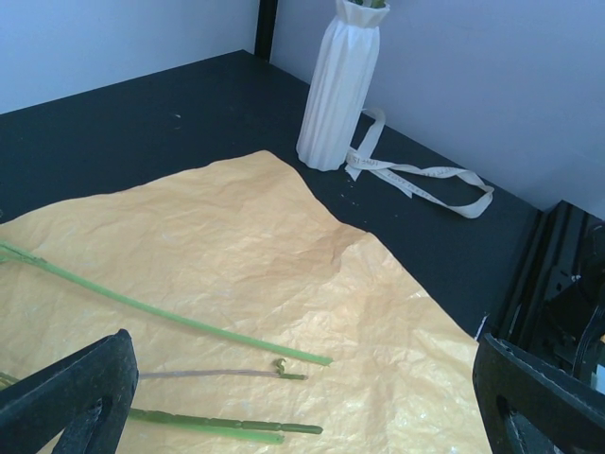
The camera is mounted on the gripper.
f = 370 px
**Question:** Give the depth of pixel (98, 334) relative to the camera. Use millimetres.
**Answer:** 347 millimetres.

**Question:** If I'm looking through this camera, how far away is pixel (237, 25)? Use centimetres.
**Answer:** 81.1 centimetres.

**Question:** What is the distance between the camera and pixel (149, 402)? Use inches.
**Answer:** 12.4 inches.

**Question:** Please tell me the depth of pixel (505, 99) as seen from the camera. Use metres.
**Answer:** 0.654 metres.

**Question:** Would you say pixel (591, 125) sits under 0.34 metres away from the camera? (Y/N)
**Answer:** N.

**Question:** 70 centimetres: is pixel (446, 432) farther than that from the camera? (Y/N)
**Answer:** N.

